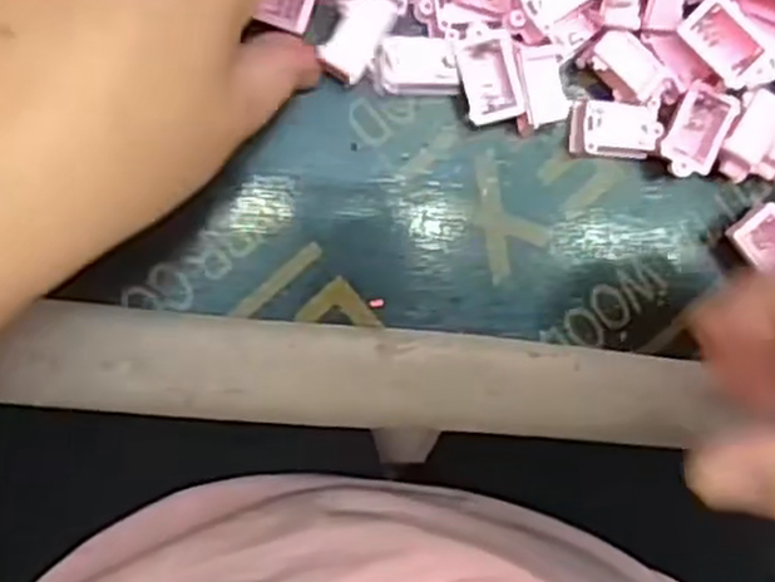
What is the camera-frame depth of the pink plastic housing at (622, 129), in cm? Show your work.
Edge pixels: (569, 125), (664, 133)
Real size across the view ~ 3.1 cm
Size in pixels = sqrt((664 - 569)**2 + (133 - 125)**2) = 95 px
Focal length ~ 940 px
Distance from the camera = focal length * real size / size in pixels = 940 * 3.1 / 95 = 30.7 cm
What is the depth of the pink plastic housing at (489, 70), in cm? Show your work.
Edge pixels: (478, 25), (499, 122)
Real size across the view ~ 3.2 cm
Size in pixels = sqrt((499 - 478)**2 + (122 - 25)**2) = 99 px
Distance from the camera = focal length * real size / size in pixels = 940 * 3.2 / 99 = 30.4 cm
